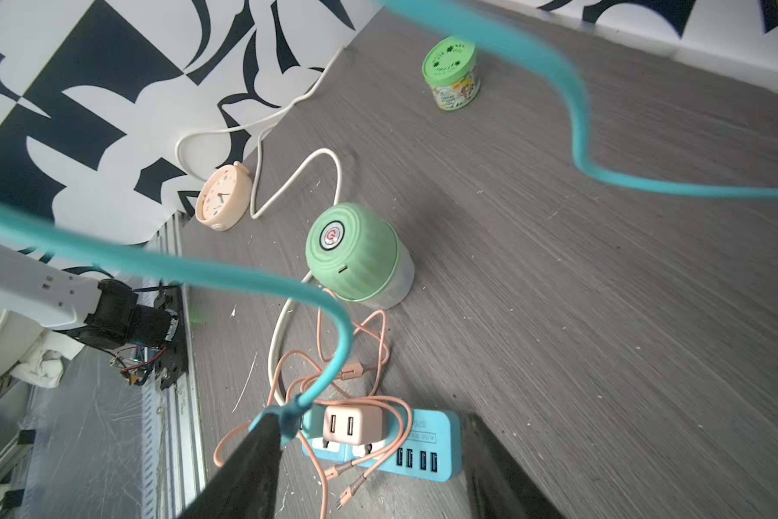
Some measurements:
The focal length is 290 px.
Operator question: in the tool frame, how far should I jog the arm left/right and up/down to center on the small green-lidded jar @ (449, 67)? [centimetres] Right: 7.8cm and up: 12.6cm.
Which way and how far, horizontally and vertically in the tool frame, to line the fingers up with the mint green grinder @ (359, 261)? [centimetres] Left: 2.3cm and down: 2.9cm.
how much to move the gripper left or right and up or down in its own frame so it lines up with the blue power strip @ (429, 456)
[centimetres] Right: 3.7cm and down: 15.6cm.
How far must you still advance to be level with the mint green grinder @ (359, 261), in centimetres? 16.9cm.
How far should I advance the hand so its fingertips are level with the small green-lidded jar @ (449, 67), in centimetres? 36.1cm.
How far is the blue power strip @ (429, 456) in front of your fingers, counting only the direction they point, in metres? 0.087m.
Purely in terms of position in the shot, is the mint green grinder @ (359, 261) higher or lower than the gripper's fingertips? Higher.
